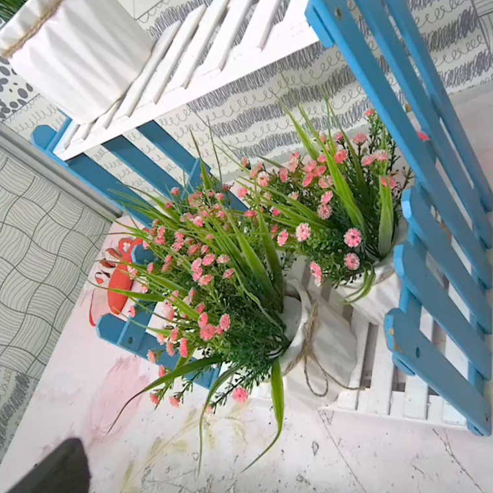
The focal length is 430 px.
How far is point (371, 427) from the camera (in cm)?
37.4
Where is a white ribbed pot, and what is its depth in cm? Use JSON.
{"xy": [83, 55], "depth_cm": 30.5}
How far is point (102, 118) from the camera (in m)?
0.33
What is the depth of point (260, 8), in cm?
25.8
